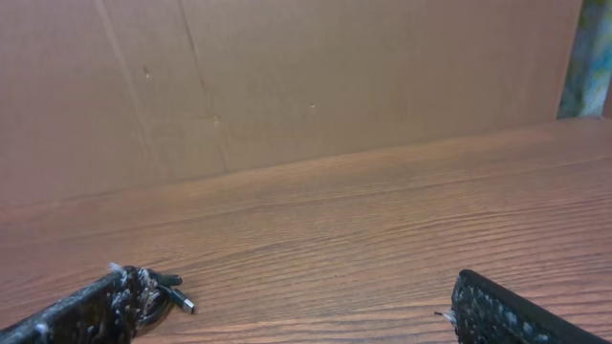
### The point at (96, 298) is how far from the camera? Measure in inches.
3

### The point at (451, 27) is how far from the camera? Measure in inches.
21

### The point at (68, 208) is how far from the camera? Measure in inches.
25

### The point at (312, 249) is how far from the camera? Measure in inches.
15

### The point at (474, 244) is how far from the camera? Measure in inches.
14

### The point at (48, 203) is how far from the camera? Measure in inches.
27

